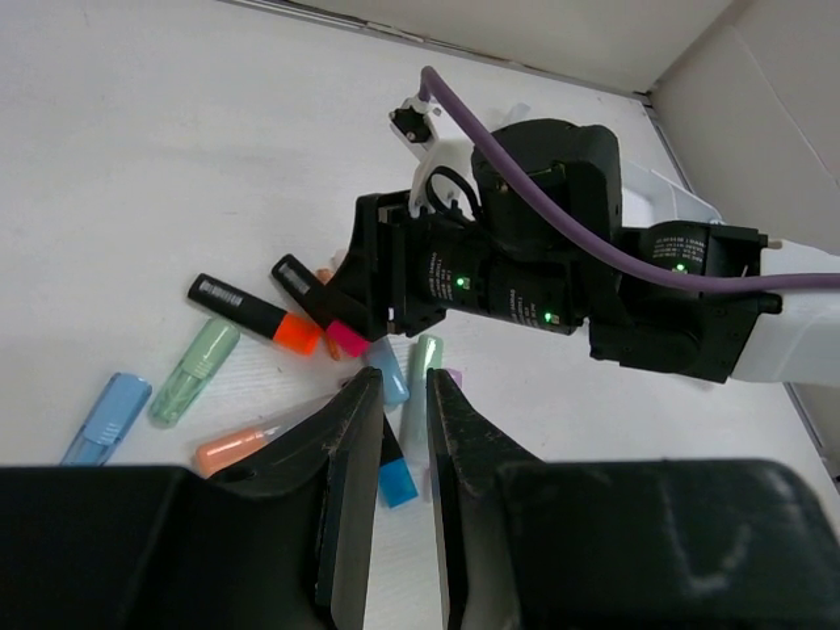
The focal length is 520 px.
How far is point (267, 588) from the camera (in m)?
0.054
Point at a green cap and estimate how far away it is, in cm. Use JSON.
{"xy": [217, 340], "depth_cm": 37.9}
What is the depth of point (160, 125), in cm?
44.8
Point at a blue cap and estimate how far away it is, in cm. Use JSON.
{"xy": [126, 393], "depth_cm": 33.9}
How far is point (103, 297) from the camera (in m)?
0.369
